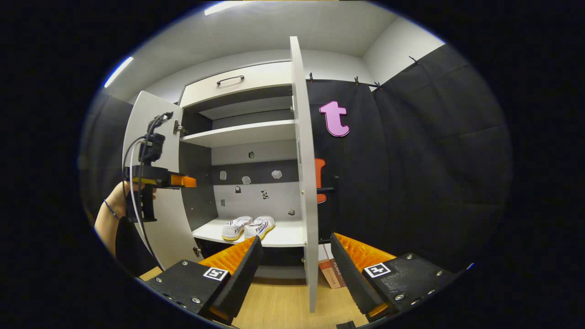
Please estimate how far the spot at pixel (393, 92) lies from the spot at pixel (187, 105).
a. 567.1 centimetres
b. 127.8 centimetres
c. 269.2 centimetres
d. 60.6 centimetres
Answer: b
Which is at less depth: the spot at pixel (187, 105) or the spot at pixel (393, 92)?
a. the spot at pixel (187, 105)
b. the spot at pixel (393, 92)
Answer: a
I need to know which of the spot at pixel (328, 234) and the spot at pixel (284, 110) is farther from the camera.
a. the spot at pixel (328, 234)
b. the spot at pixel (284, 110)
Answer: a
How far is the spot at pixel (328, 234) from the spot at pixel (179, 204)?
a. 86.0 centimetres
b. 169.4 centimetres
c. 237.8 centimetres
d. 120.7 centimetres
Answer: a
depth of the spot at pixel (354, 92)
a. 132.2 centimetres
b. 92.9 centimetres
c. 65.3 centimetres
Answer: b
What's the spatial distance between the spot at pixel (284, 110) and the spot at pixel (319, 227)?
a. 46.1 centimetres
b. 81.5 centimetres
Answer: b
